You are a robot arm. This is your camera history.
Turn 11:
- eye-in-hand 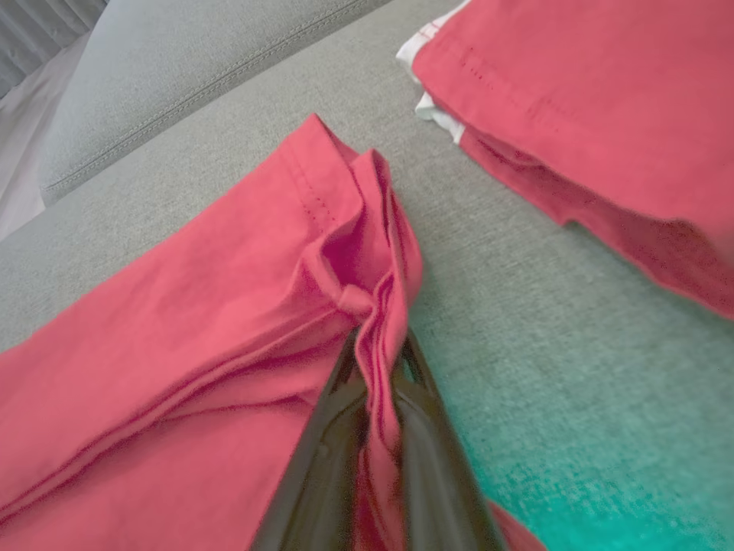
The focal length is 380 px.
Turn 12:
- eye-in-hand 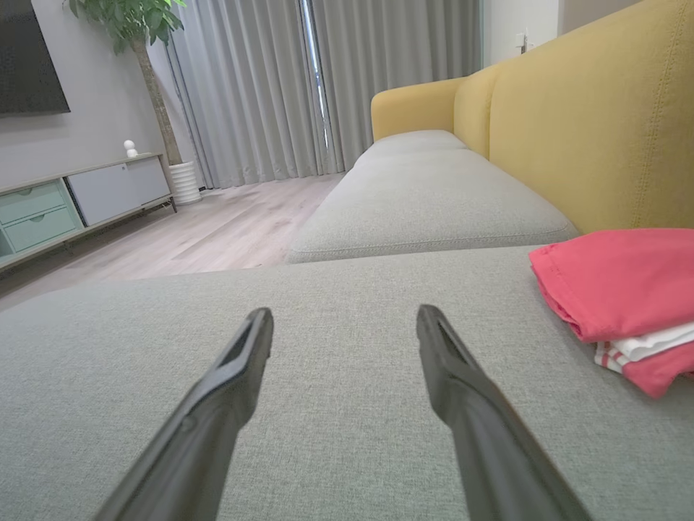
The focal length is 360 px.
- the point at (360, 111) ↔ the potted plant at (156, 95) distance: 72 in.
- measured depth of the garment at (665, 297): 9 in.
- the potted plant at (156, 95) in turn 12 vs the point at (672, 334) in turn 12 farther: The potted plant at (156, 95) in turn 12.
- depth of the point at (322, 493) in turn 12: 7 in.
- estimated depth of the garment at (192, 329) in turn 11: 4 in.
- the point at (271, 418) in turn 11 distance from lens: 4 in.
